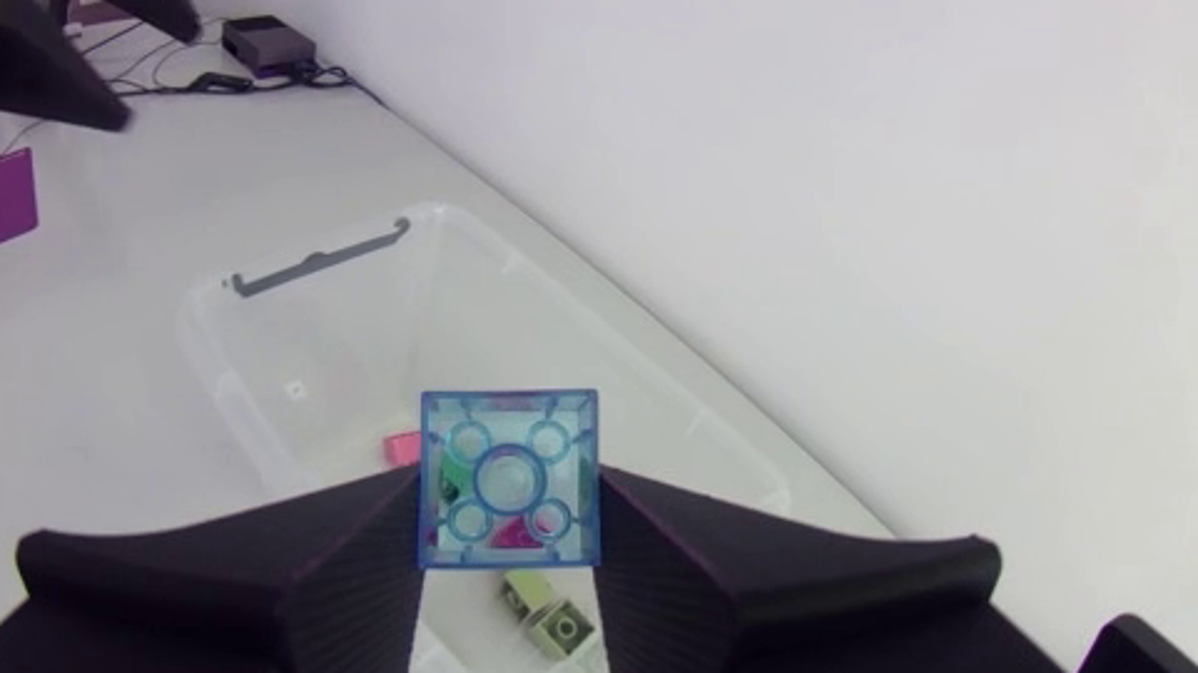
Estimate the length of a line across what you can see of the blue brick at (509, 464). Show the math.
Actual span ≈ 3.2 cm
Edges: (509, 392), (509, 567)
Span in pixels = 567 − 392 = 175 px
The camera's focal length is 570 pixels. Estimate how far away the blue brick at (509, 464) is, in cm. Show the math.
Distance = focal length × actual span / span in pixels = 570 × 3.2 / 175 = 10.4 cm
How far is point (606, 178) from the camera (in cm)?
61.9
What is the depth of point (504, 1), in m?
0.621
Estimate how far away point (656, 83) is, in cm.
52.7
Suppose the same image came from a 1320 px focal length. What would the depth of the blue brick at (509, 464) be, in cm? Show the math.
Distance = focal length × actual span / span in pixels = 1320 × 3.2 / 175 = 24.1 cm
